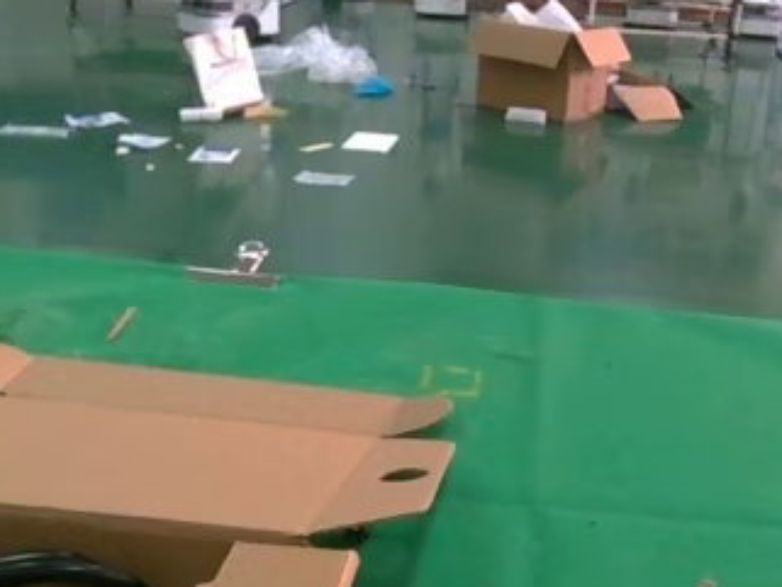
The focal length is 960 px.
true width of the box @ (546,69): 1 foot
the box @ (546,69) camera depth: 13 feet
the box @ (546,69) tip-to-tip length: 2 feet
